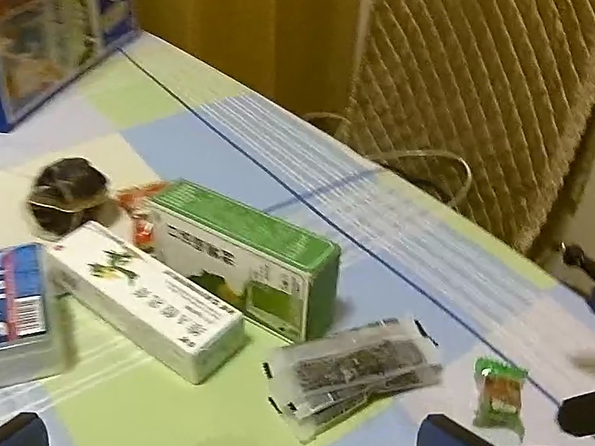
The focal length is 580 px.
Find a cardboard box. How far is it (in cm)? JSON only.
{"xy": [264, 264], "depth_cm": 30.5}
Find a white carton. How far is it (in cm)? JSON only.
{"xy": [191, 330], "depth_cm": 30.2}
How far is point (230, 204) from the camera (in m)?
0.336
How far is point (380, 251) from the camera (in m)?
0.393
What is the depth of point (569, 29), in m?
0.626
